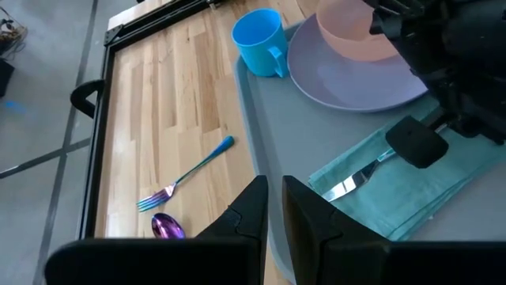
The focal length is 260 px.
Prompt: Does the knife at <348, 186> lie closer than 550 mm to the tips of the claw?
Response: Yes

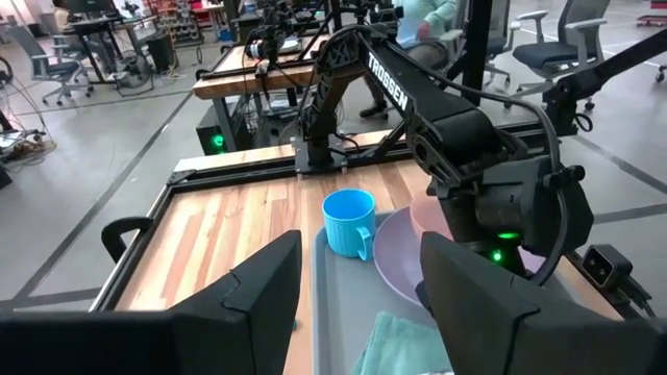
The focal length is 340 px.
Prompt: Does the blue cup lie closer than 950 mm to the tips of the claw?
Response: Yes

